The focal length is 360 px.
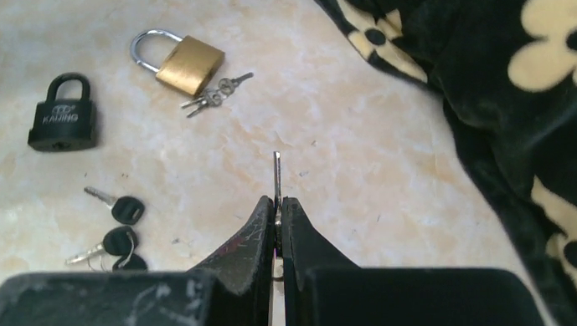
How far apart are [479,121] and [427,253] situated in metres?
0.143

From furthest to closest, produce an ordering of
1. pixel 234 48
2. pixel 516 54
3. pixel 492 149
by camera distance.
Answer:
pixel 234 48 → pixel 492 149 → pixel 516 54

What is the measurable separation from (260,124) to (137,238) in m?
0.170

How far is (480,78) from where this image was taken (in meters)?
0.331

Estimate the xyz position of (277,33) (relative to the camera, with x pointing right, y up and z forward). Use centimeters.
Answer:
(-1.4, 16.1, 44.6)

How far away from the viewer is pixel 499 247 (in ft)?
1.258

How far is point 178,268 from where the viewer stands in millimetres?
342

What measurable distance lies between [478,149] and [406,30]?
157 mm

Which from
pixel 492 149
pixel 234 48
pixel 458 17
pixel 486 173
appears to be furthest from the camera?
pixel 234 48

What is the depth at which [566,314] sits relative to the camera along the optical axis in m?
0.351

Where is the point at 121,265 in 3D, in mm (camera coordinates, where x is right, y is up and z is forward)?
(-152, -93, 332)

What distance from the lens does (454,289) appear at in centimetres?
3.3

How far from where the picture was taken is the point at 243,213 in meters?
0.366

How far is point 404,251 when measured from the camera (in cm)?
37.1

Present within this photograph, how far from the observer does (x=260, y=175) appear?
0.381 metres

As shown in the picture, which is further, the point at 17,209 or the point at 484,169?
the point at 484,169

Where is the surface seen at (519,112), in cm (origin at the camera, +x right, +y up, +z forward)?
(20.1, 4.4, 30.9)

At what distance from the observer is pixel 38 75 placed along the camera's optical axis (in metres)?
0.393

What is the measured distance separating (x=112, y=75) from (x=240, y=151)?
0.170m

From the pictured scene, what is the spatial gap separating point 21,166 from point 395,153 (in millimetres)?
389

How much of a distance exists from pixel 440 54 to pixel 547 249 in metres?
0.232

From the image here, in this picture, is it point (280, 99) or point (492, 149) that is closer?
point (492, 149)

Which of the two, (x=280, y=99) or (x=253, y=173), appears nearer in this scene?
(x=253, y=173)
